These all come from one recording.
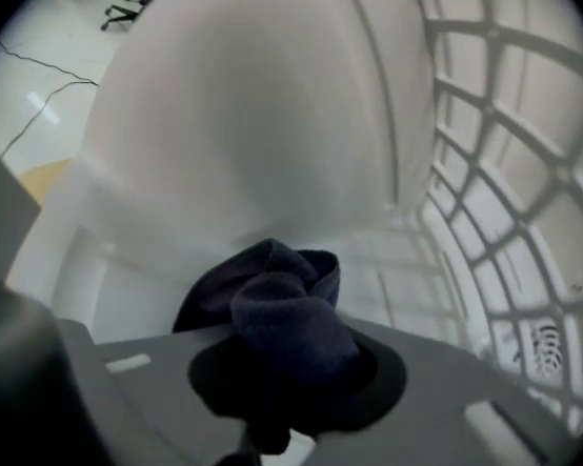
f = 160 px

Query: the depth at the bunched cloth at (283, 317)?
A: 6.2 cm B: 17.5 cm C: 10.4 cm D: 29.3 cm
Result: A
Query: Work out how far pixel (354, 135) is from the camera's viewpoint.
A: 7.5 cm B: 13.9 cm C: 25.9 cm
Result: A
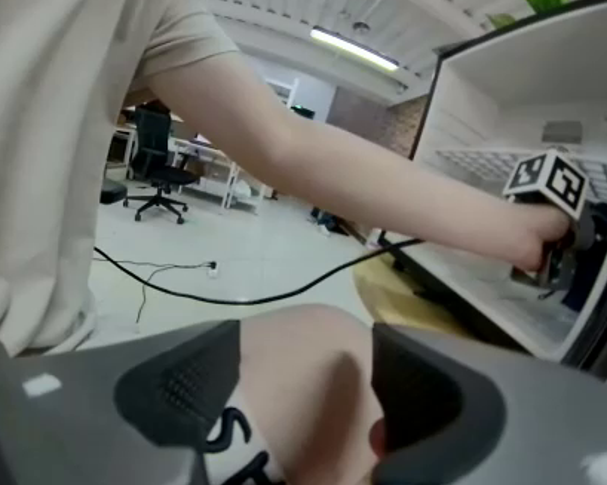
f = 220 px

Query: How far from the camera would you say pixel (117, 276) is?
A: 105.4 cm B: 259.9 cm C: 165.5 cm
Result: A
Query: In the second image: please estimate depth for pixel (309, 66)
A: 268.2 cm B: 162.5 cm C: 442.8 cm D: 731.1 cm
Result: A
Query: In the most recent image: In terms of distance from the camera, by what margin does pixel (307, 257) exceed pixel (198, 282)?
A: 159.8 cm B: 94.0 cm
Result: B
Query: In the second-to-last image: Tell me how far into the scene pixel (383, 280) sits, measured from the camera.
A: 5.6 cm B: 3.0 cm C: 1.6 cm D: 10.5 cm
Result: D
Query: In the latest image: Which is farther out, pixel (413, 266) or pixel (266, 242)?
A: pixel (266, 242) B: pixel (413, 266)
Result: A
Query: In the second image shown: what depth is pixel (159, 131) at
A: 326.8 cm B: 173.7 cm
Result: B
